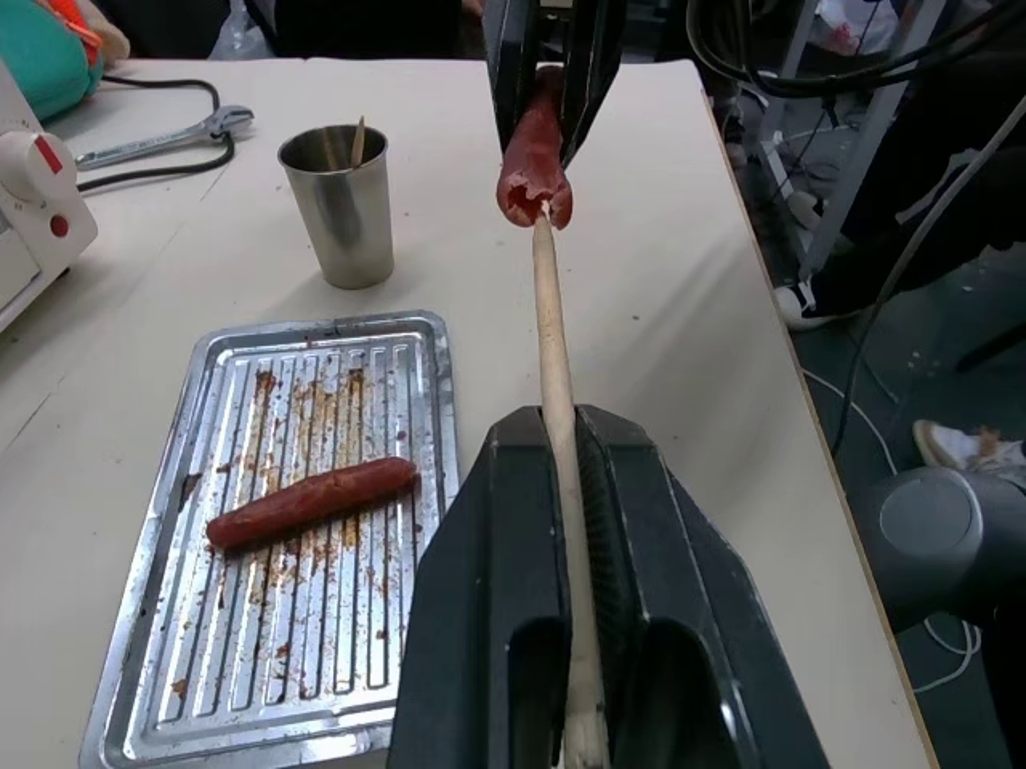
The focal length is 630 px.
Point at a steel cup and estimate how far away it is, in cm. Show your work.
Pixel: (339, 202)
Endpoints: (323, 127), (383, 280)
Size in pixels = sqrt((383 - 323)^2 + (280 - 127)^2) = 164 px
Real size ≈ 9.7 cm
Depth = focal length * real size / size in pixels = 630 * 9.7 / 164 = 37.3 cm
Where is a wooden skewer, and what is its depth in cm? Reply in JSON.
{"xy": [553, 369], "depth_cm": 10.5}
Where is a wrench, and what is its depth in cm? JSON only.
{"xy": [162, 141], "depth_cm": 53.2}
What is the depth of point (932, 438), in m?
1.18
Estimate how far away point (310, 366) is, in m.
0.34
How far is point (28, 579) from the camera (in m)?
0.26
